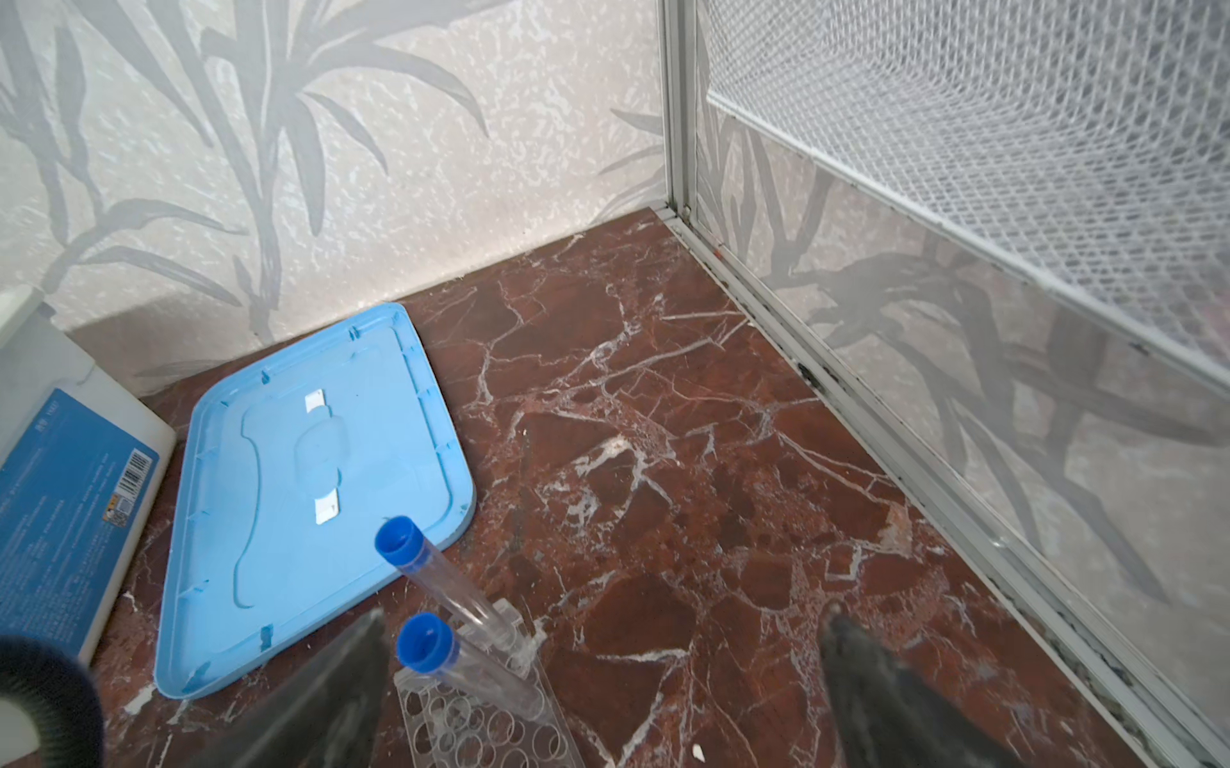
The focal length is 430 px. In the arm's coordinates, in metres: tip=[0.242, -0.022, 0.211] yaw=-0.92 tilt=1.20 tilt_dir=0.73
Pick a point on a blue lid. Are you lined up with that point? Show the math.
Blue lid: at (425, 641)
Going straight down, the gripper lands at: (664, 733)
Error right in the picture ≈ -0.069 m
Error up in the picture ≈ 0.012 m
Picture right, in the arm's axes = (cos(yaw), sin(yaw)) = (cos(-0.92), sin(-0.92)) = (0.606, -0.796)
Picture up, in the arm's axes = (-sin(yaw), cos(yaw)) = (0.796, 0.606)
Move = error right · picture right + error up · picture up = -0.069 · (0.606, -0.796) + 0.012 · (0.796, 0.606) = (-0.032, 0.062) m
Target = tip + move = (0.242, -0.022) + (-0.032, 0.062) = (0.210, 0.040) m
Distance to move = √((-0.032)² + 0.062²) = 0.070 m
Lined up (within 0.02 m)? 0.070 ≥ 0.02, so no
